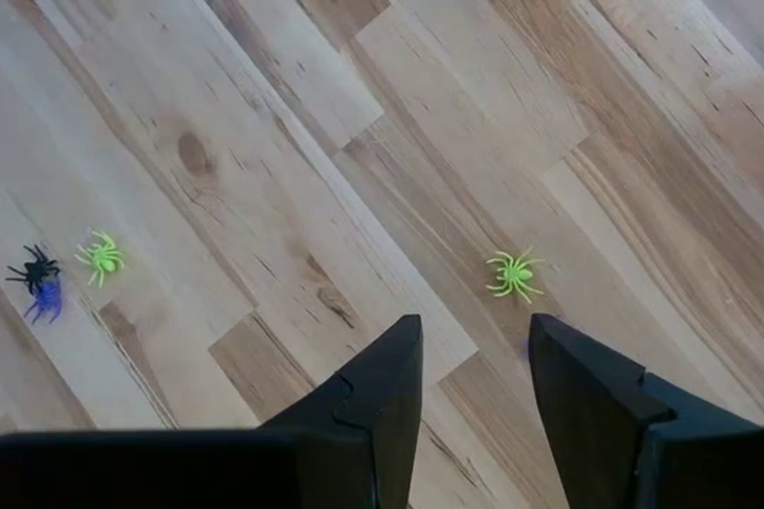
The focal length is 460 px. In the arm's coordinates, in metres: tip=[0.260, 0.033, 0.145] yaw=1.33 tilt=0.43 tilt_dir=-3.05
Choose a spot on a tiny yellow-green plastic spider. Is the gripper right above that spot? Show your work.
Tiny yellow-green plastic spider: at (101, 256)
Going straight down, the gripper lands at: (496, 300)
Error right in the picture ≈ -0.249 m
Error up in the picture ≈ 0.024 m
Picture right, in the arm's axes = (cos(yaw), sin(yaw)) = (cos(1.33), sin(1.33)) = (0.238, 0.971)
Picture up, in the arm's axes = (-sin(yaw), cos(yaw)) = (-0.971, 0.238)
Move = error right * picture right + error up * picture up = -0.249 * (0.238, 0.971) + 0.024 * (-0.971, 0.238) = (-0.083, -0.236) m
New position = tip + move = (0.260, 0.033) + (-0.083, -0.236) = (0.177, -0.203) m
Distance to move = sqrt((-0.083)^2 + (-0.236)^2) = 0.250 m
Lined up (within 0.02 m)? 0.250 >= 0.02, so no
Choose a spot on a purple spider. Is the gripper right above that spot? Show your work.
Purple spider: at (48, 297)
Going straight down, the gripper lands at: (496, 300)
Error right in the picture ≈ -0.286 m
Error up in the picture ≈ -0.002 m
Picture right, in the arm's axes = (cos(yaw), sin(yaw)) = (cos(1.33), sin(1.33)) = (0.238, 0.971)
Picture up, in the arm's axes = (-sin(yaw), cos(yaw)) = (-0.971, 0.238)
Move = error right * picture right + error up * picture up = -0.286 * (0.238, 0.971) + (-0.002) * (-0.971, 0.238) = (-0.066, -0.278) m
New position = tip + move = (0.260, 0.033) + (-0.066, -0.278) = (0.194, -0.245) m
Distance to move = sqrt((-0.066)^2 + (-0.278)^2) = 0.286 m
Lined up (within 0.02 m)? 0.286 >= 0.02, so no
